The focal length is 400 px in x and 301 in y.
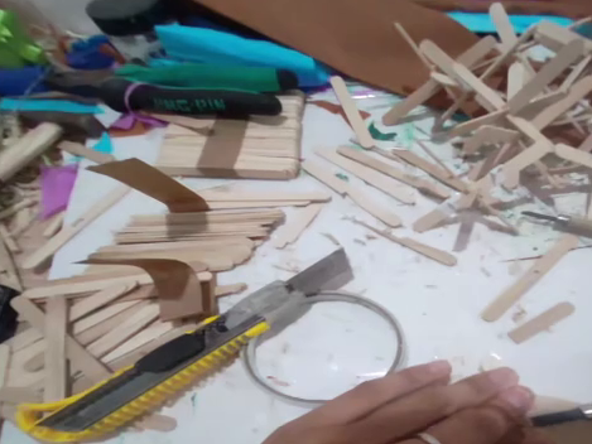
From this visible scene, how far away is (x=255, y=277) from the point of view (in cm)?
25.3

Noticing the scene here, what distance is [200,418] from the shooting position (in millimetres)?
192

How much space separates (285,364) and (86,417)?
9.6 centimetres

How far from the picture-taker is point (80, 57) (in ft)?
1.523

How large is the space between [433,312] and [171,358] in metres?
0.136

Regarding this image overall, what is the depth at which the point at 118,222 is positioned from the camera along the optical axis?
0.999 ft

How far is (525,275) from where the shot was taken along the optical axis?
0.674 feet

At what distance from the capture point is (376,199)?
0.277m

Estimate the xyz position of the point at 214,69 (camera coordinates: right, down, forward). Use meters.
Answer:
(-0.049, -0.134, 0.374)

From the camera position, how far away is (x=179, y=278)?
0.243 meters

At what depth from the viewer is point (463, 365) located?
175mm

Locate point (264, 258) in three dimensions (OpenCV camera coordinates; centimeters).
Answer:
(-1.8, 3.0, 26.2)

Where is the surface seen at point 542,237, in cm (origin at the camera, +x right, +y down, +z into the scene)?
(14.6, 0.6, 22.6)

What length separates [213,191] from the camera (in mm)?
313
